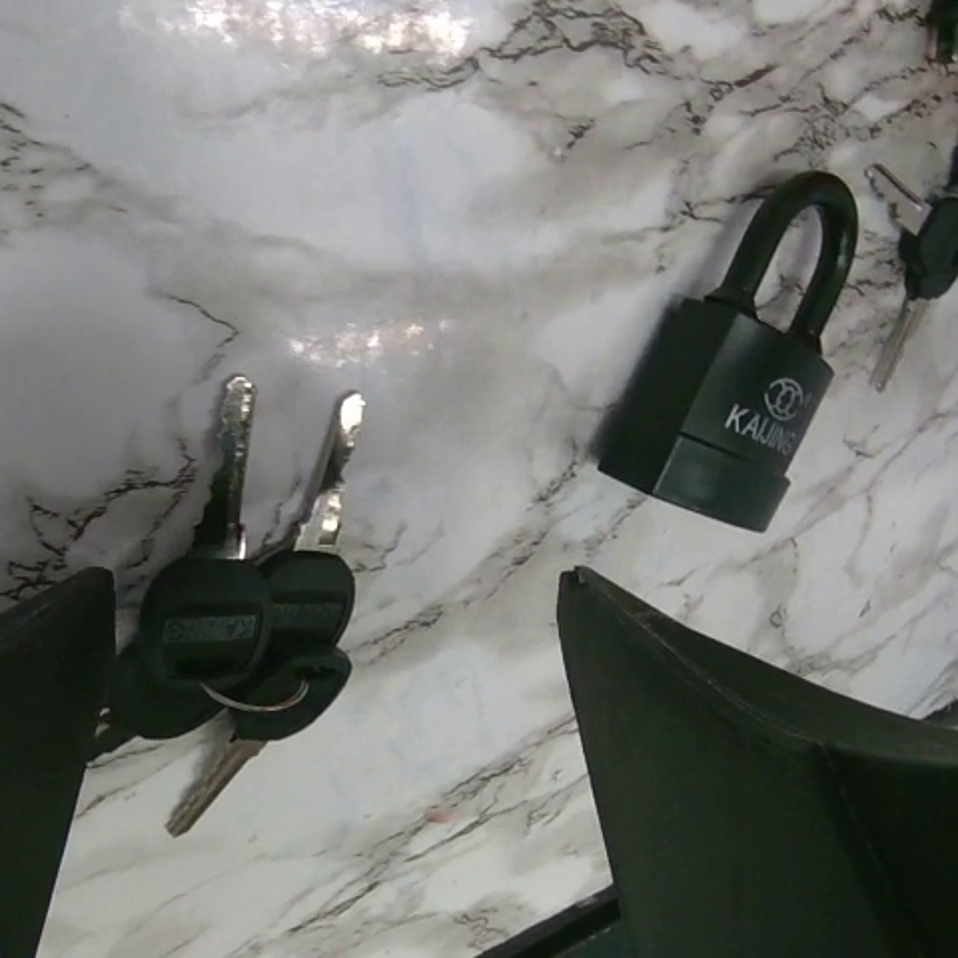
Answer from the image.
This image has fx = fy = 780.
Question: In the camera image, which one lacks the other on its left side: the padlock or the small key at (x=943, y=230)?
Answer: The padlock

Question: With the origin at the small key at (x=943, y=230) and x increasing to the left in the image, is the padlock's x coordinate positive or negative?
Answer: Positive

